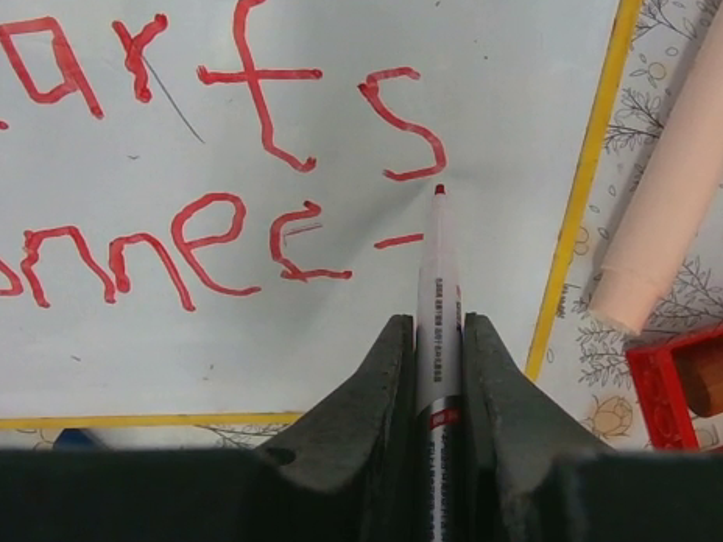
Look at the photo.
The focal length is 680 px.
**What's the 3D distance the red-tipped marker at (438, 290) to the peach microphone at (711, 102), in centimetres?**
21.8cm

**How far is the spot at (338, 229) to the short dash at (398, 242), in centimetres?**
1.9cm

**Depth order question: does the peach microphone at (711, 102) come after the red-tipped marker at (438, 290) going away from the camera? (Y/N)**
Y

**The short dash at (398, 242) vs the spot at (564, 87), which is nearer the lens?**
the spot at (564, 87)

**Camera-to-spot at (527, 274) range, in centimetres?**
22.0cm

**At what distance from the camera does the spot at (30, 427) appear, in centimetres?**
26.8cm

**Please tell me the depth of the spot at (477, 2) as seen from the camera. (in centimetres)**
16.2cm

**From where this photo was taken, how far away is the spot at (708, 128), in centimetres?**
27.8cm

